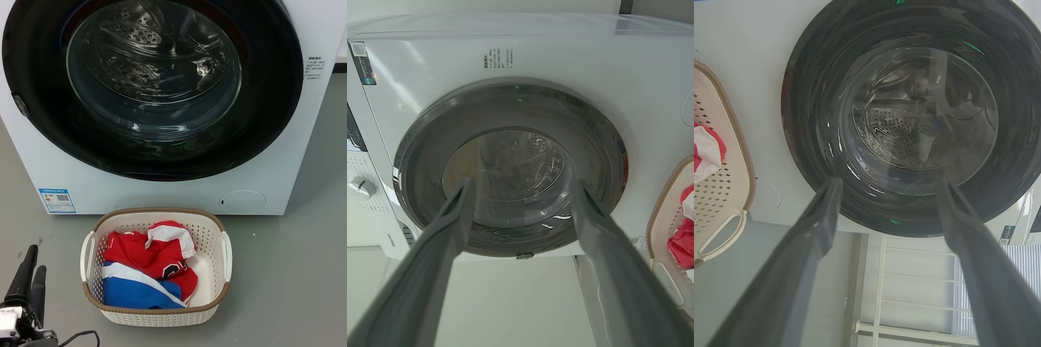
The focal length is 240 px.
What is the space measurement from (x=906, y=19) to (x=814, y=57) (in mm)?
159

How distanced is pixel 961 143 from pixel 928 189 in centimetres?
13.2

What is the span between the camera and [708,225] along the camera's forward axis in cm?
48.4

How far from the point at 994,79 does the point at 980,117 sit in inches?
3.16

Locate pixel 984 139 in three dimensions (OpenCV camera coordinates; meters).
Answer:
(0.232, -0.067, 0.440)

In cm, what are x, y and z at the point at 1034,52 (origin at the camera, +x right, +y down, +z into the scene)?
(24.7, -18.1, 31.2)

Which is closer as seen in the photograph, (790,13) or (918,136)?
(790,13)

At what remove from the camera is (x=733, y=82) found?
48.9cm

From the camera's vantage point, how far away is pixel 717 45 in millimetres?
457

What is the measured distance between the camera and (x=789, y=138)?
1.561ft

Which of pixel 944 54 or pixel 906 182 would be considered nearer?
pixel 944 54

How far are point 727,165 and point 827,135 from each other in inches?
8.59

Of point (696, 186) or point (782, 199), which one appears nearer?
point (696, 186)

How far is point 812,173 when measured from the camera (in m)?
0.50

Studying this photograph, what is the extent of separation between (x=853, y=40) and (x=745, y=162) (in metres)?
0.32

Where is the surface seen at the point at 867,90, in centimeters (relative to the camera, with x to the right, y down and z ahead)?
(-0.1, -17.0, 47.9)

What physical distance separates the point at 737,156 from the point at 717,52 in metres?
0.20

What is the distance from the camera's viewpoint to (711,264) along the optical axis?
61.8cm

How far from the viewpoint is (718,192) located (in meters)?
0.53

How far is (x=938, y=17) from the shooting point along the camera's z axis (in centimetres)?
32.3

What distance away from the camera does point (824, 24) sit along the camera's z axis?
0.36 m

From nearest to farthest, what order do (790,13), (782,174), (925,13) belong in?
1. (925,13)
2. (790,13)
3. (782,174)

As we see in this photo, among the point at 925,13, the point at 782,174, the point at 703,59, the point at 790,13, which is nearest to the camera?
the point at 925,13
